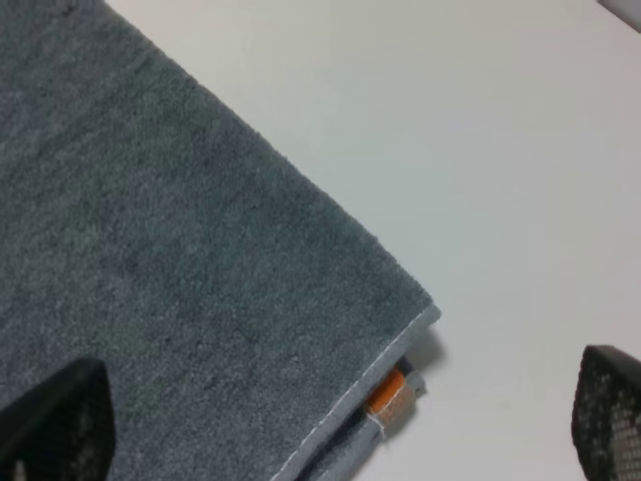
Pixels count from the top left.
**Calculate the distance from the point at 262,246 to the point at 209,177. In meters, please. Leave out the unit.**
0.032

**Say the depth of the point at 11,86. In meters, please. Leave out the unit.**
0.225

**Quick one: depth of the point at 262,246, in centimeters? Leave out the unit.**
21.7

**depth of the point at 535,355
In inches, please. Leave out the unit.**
9.7

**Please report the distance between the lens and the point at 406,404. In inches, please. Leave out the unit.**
8.7

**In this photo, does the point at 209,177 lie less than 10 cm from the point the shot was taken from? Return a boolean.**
false

